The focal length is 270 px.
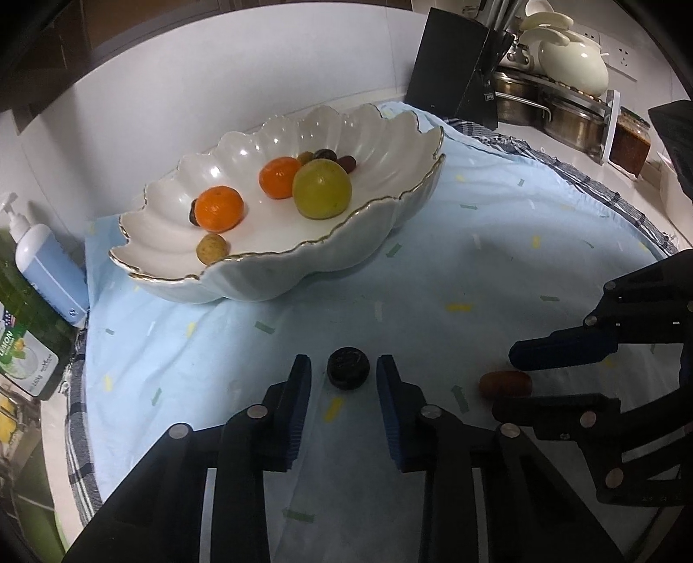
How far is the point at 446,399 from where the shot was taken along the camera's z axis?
0.392ft

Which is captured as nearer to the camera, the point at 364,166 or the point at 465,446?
the point at 465,446

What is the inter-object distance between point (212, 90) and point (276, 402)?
13.94 inches

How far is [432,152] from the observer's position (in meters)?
0.16

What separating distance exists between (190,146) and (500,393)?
1.276ft

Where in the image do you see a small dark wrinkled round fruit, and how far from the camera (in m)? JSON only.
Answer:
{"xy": [348, 373], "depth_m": 0.128}

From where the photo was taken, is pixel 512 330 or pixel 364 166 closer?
pixel 512 330

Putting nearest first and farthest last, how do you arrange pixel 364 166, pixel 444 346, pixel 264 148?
pixel 444 346 < pixel 364 166 < pixel 264 148

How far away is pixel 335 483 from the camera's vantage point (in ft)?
0.33

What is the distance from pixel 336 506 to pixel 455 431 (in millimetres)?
73

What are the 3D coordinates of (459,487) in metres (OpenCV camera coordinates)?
(0.028, 0.046, 0.047)

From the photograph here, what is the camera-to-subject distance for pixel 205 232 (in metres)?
0.23

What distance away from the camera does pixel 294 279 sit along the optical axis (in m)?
0.14

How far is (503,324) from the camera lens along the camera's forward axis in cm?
13.8

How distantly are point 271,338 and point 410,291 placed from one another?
3.56 inches

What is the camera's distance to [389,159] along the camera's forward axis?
0.23 metres

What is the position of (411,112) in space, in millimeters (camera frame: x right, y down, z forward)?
(64, -173, 204)

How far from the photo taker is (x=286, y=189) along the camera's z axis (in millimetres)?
237

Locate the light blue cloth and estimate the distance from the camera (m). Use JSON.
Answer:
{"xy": [498, 243], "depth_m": 0.178}
